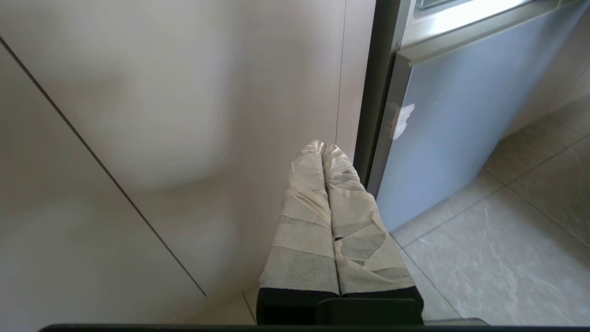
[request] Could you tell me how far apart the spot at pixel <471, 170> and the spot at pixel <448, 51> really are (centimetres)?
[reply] 72.2
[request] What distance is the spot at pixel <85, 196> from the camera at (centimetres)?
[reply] 49.6
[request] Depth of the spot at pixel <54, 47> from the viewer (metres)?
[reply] 0.347
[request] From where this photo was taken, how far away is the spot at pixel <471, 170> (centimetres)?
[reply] 115.9
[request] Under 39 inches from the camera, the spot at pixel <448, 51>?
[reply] Yes.
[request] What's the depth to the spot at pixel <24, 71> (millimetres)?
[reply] 348
